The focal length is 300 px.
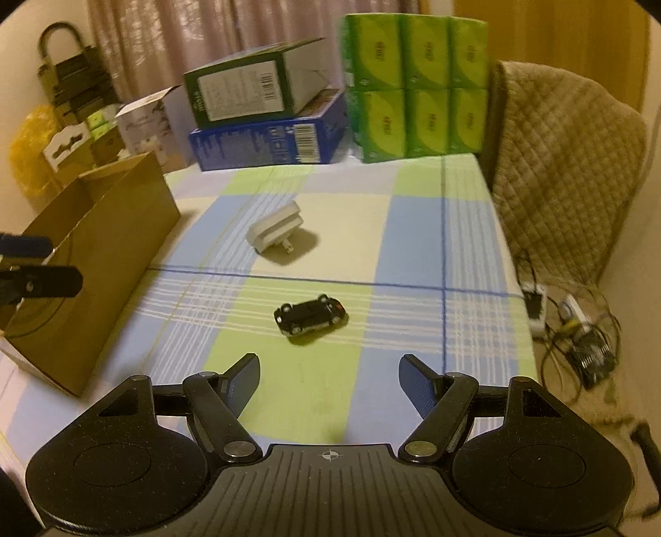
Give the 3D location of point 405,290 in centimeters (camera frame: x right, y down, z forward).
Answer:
(7.9, 0.5, 31.6)

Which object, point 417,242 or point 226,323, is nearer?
point 226,323

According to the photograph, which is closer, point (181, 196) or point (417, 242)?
point (417, 242)

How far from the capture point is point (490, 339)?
0.861 feet

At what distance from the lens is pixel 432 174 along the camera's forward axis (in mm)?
463

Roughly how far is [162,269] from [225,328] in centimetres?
16.4

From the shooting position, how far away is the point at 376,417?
0.231 meters

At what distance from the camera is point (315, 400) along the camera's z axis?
0.248 m

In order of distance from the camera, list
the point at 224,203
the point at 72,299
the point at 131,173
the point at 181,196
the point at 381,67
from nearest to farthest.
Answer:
the point at 72,299, the point at 131,173, the point at 381,67, the point at 224,203, the point at 181,196

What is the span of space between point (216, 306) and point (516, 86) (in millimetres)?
627

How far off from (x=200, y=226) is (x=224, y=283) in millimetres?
144

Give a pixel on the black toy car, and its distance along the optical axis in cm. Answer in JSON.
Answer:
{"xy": [310, 317], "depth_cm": 28.5}

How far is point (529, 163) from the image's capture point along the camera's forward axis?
0.509 m

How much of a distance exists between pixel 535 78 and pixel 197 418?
0.691m

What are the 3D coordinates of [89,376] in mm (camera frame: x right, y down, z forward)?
(-289, 109, 276)

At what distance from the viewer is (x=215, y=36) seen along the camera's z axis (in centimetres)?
110.0

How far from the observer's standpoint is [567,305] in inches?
22.47

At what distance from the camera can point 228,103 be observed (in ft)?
1.494
